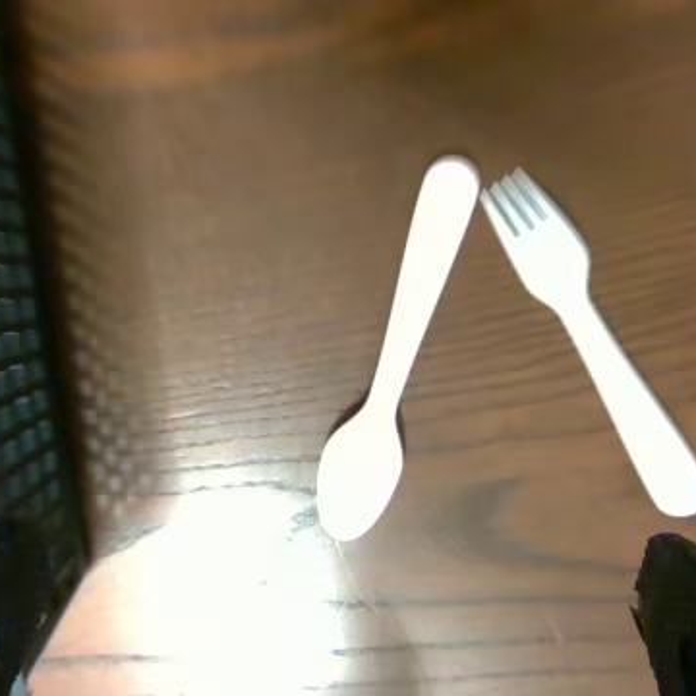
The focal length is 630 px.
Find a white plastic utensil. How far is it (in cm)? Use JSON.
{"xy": [364, 453], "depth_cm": 26.9}
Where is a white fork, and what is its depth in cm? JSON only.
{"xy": [548, 252], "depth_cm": 25.7}
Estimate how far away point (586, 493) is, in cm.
26.8
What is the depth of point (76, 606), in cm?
28.2
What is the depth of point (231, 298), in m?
0.264
